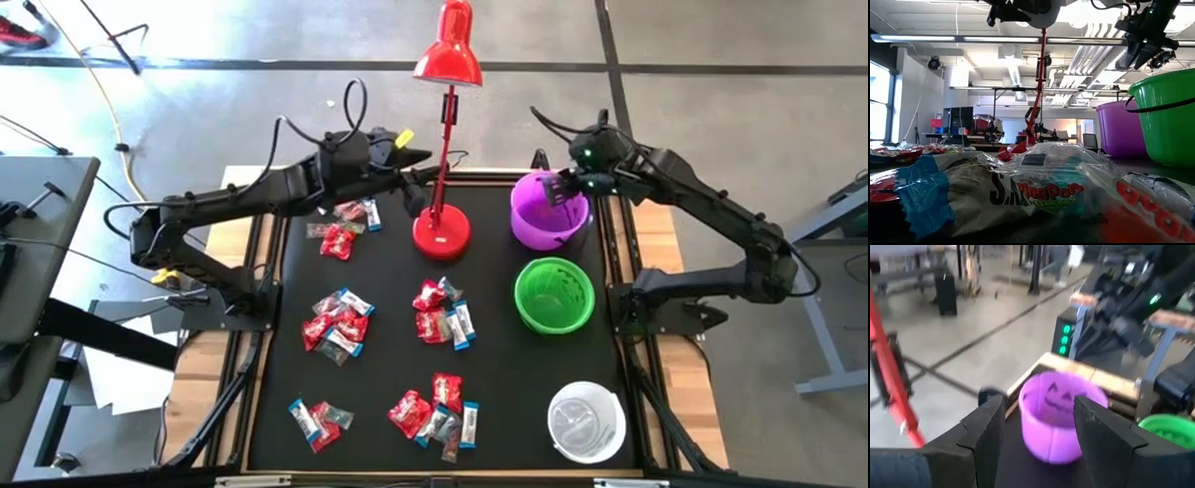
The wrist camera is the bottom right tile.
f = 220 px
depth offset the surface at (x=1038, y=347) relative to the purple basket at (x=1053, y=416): 2.14 m
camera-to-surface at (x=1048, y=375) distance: 0.52 m
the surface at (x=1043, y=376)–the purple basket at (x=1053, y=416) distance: 0.12 m
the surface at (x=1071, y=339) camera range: 1.90 m
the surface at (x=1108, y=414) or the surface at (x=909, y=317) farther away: the surface at (x=909, y=317)
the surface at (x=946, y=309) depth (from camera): 3.15 m
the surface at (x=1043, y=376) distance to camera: 0.51 m
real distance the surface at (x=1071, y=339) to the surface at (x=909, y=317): 2.45 m
